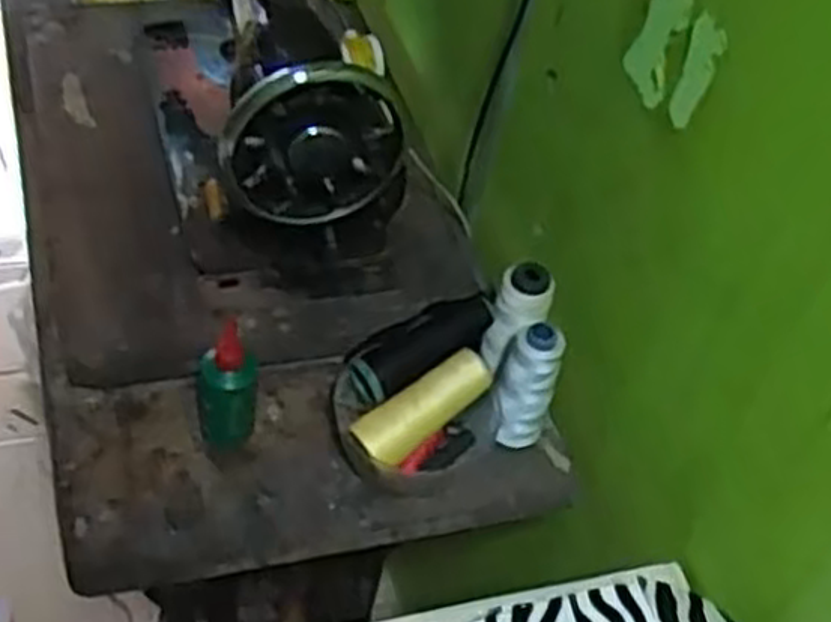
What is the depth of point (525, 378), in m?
0.785
